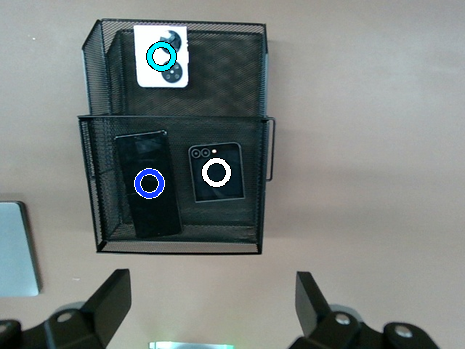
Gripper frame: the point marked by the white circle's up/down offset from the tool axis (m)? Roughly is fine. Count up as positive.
0.04
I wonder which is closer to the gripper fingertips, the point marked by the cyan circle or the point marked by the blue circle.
point marked by the blue circle
